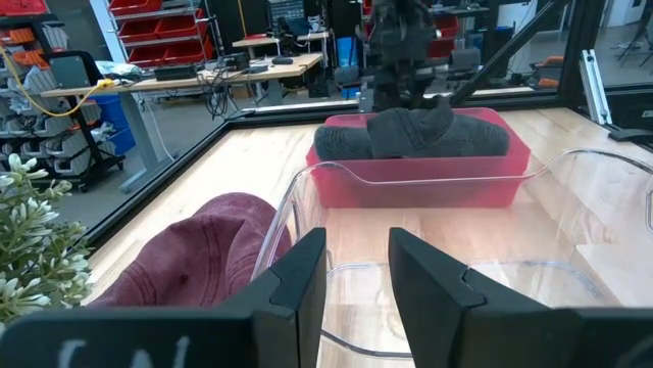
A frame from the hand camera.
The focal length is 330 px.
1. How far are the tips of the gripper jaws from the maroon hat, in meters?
0.241
